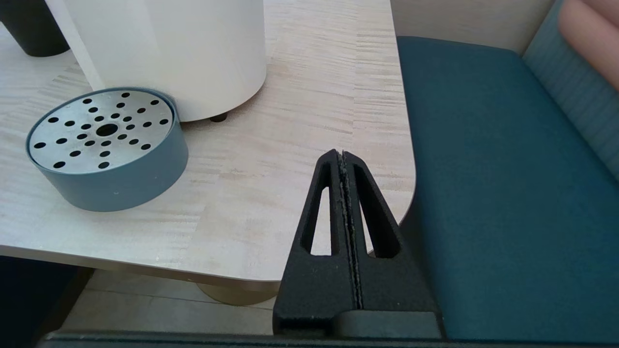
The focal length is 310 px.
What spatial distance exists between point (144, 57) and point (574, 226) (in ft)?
2.62

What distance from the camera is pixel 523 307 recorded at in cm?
51.0

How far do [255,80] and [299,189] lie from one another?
158 millimetres

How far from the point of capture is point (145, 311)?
99.2cm

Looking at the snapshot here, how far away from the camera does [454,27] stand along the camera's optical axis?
1.24 meters

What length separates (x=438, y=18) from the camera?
1216mm

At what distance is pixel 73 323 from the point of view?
3.155ft

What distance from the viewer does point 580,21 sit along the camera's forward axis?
2.961 ft

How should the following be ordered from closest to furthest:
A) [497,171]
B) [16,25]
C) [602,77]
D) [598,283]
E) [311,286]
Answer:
1. [311,286]
2. [16,25]
3. [598,283]
4. [497,171]
5. [602,77]

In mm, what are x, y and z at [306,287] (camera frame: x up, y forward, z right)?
(-26, 73, -1)

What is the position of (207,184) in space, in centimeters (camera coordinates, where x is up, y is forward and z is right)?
(-0.9, 29.5, -9.7)

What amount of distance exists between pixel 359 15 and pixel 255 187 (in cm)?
45.5

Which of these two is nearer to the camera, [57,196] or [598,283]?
[57,196]

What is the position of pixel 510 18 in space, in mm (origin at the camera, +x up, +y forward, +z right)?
(605, 1185, 774)

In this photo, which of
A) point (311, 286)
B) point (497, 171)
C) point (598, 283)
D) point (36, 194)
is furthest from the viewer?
point (497, 171)

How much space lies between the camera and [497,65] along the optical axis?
1.04 meters

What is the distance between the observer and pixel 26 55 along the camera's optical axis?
430mm

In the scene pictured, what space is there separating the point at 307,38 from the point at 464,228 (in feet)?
1.53

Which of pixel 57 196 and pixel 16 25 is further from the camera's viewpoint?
pixel 16 25

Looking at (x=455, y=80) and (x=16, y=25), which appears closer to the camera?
(x=16, y=25)

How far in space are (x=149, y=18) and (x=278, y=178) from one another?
0.577 feet

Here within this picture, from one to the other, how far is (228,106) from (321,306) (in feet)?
1.04

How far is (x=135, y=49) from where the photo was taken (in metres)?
0.28
